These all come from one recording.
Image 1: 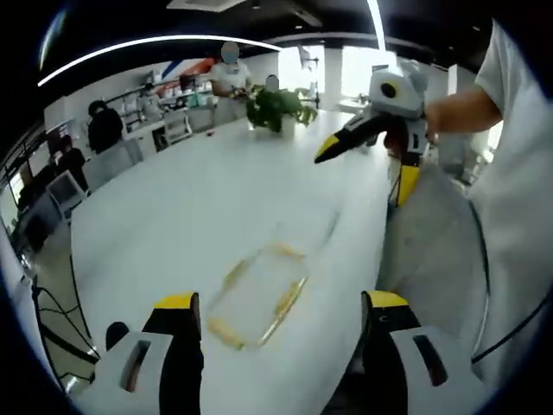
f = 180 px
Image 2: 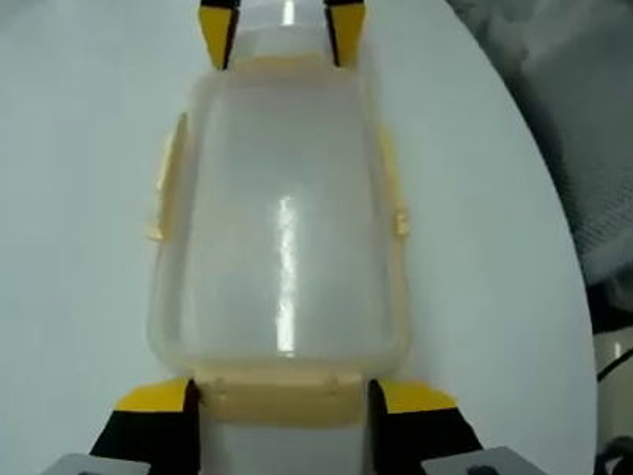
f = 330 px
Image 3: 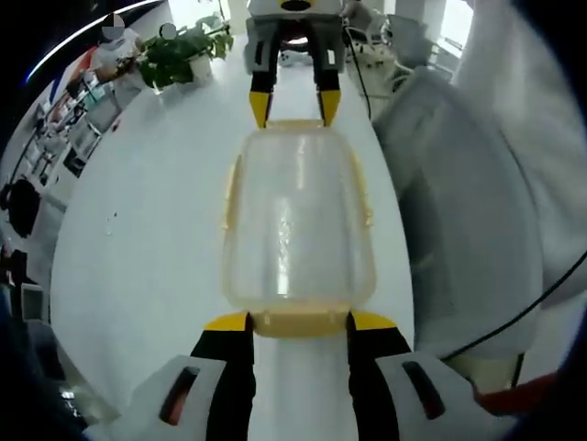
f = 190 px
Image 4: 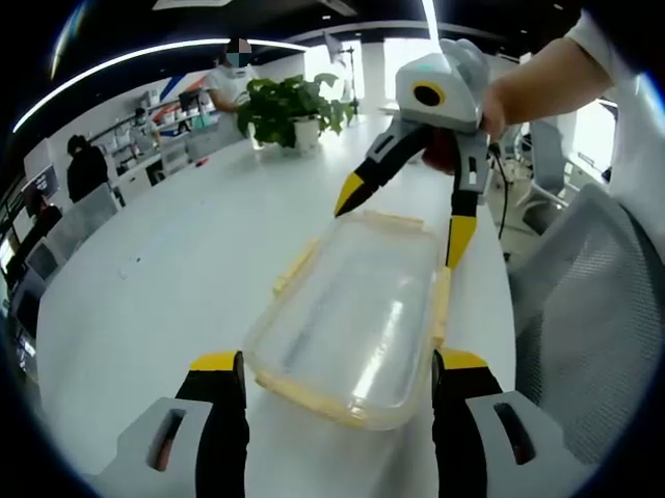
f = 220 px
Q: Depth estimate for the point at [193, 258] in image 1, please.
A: ~12.6 inches
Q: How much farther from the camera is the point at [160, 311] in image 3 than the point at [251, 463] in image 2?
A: 4.3 inches
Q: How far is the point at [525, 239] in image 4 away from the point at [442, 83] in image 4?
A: ~78.2 inches
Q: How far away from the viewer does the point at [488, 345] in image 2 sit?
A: ~5.3 inches
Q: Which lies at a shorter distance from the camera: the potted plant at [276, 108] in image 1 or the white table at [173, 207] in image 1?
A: the white table
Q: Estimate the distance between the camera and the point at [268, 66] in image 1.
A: ~193.4 inches
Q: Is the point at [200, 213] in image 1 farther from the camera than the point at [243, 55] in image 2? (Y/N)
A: Y
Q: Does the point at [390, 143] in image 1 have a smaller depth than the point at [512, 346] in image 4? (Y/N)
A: N
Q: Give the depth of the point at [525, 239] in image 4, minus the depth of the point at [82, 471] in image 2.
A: 52.9 inches
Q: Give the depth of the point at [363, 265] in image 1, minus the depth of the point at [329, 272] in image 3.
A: 4.5 inches
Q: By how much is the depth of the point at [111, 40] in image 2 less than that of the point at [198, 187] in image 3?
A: 3.4 inches
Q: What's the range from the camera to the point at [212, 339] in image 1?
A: ~8.0 inches
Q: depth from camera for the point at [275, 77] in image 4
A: ~183.6 inches
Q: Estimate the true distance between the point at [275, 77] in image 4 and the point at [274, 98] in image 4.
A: ~248.7 inches
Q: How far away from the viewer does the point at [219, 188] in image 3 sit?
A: ~12.1 inches
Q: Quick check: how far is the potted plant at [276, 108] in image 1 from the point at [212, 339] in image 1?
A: ~34.0 inches
